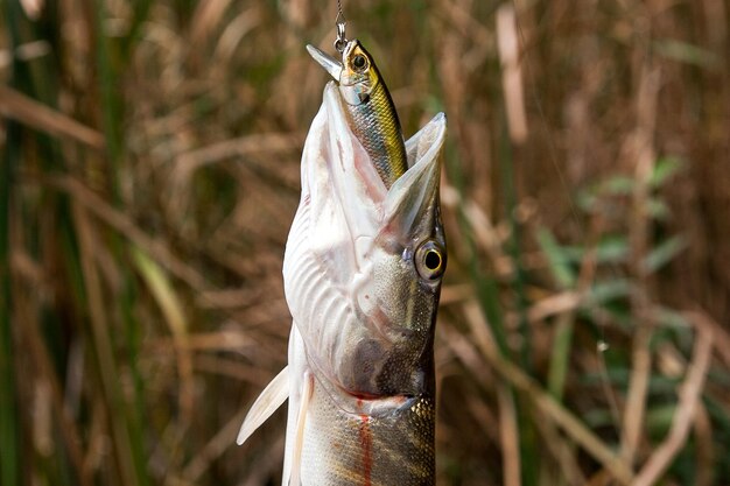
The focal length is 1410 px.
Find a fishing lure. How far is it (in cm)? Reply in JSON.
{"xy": [367, 107], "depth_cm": 57.6}
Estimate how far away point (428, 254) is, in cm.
58.7
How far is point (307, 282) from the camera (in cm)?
58.3
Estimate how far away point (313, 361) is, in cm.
58.4
